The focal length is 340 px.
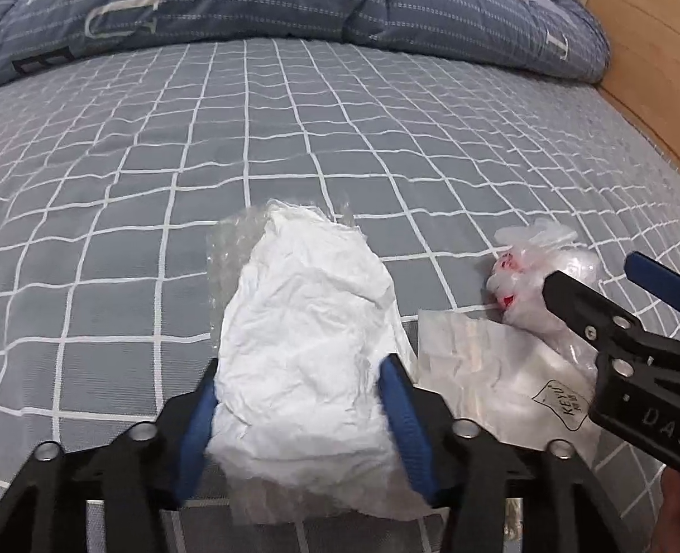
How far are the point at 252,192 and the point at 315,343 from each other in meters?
0.136

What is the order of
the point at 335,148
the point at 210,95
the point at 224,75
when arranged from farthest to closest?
the point at 224,75 > the point at 210,95 > the point at 335,148

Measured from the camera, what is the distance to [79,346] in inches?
4.83

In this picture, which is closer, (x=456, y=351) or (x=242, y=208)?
(x=456, y=351)

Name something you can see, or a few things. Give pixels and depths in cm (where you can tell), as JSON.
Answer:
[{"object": "bed", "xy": [94, 229], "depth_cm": 16.8}, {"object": "flat clear packet", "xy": [484, 363]}, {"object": "crumpled white paper", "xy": [306, 341], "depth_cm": 10.6}, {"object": "rolled blue quilt", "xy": [249, 0], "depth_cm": 41.6}]

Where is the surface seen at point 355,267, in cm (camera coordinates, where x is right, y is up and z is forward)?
(0.6, 0.3, 13.0)

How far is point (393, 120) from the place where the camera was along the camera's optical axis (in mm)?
323

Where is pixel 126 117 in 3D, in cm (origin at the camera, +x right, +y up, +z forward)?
(-21.2, 16.6, 27.3)

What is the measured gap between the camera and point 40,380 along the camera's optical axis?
106 mm

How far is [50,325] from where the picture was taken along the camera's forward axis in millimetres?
124

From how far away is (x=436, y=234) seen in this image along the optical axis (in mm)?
209

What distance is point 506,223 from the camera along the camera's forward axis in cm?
23.2

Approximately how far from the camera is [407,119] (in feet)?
1.090

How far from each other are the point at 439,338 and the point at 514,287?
56 mm

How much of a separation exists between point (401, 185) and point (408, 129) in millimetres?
112

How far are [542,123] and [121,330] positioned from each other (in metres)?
0.594

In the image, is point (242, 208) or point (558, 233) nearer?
point (558, 233)

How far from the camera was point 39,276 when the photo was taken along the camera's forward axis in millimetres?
139
